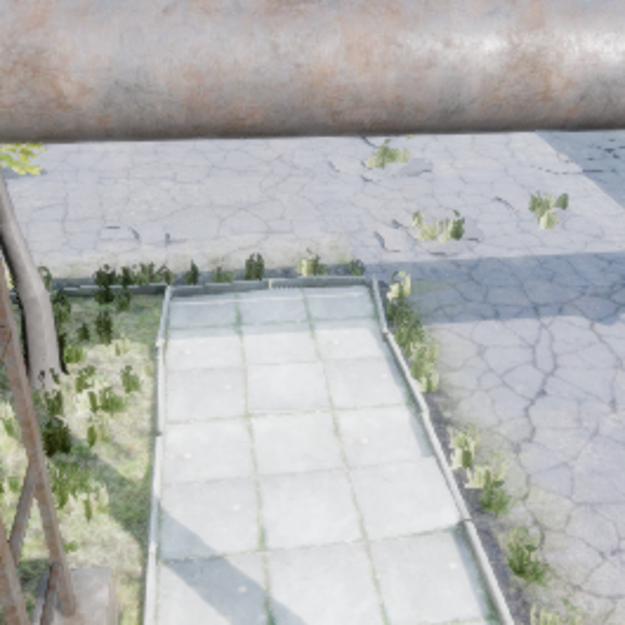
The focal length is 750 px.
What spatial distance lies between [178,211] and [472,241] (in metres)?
5.34

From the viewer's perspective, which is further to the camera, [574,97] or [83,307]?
[83,307]

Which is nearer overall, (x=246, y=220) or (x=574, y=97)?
(x=574, y=97)

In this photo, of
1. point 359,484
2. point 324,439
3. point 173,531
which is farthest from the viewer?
point 324,439

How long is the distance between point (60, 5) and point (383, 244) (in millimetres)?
10263

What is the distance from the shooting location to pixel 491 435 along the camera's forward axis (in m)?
8.82

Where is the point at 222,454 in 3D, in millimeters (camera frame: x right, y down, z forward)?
(-989, 1562, 8480)

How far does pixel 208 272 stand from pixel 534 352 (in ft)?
16.7

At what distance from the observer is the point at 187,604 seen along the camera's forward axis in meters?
6.85

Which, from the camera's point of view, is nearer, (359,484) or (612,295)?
(359,484)

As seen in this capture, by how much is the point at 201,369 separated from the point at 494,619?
4.74 m

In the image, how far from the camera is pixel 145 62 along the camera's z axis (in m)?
2.72

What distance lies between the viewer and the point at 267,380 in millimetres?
9567

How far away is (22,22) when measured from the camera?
2658 millimetres

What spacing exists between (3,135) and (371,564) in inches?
221

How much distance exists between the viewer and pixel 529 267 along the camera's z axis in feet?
40.3

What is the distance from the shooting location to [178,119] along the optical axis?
2.86 meters

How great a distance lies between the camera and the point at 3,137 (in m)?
2.88

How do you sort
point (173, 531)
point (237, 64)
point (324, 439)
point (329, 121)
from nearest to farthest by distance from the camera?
point (237, 64)
point (329, 121)
point (173, 531)
point (324, 439)

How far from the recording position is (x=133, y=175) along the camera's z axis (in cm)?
1520

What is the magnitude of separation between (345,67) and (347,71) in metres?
0.02

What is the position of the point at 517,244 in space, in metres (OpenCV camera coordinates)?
(3.58, -1.21, 13.00)

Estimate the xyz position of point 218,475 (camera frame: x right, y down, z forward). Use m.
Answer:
(-1.01, 1.74, 8.20)
